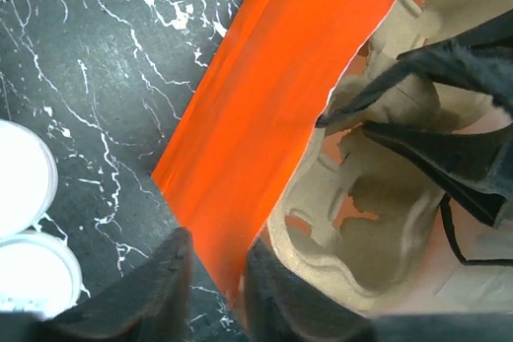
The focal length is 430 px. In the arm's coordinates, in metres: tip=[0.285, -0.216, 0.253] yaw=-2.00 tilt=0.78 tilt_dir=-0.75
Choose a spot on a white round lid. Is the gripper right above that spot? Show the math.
White round lid: pixel (22, 272)
Where the gripper would land: (138, 165)
Gap right in the image: about -0.097 m
Gap up in the image: about -0.083 m
Image right, in the arm's axes = (cos(yaw), sin(yaw)) = (cos(-2.00), sin(-2.00)) = (-0.416, -0.909)
Image up, in the arm's axes = (-sin(yaw), cos(yaw)) = (0.909, -0.416)
Move = gap right * image right + gap up * image up = -0.097 * (-0.416, -0.909) + (-0.083) * (0.909, -0.416) = (-0.035, 0.123) m
New position = tip + move = (0.285, -0.216) + (-0.035, 0.123) = (0.250, -0.093) m
Distance to move = sqrt((-0.035)^2 + 0.123^2) = 0.128 m
Lined up (within 0.02 m)? 0.128 >= 0.02, so no
